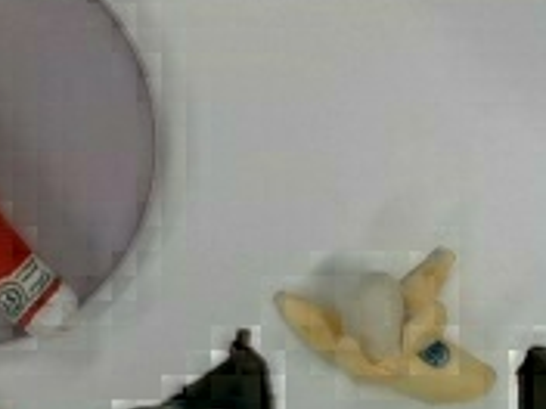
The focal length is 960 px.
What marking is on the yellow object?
It has a small dark blue, roundish sticker-like mark.
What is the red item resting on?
A round, greyish plate-like surface
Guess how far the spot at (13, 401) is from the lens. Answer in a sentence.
The camera depth at the spot at (13, 401) is 57.6 cm.
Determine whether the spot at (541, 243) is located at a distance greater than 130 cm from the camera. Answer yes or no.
No
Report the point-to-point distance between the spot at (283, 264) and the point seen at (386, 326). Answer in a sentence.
Taking depth into account, the spot at (283, 264) and the point seen at (386, 326) are 7.3 cm apart.
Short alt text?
Gripper above a pale tabletop with objects
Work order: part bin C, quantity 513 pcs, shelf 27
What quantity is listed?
513 pcs
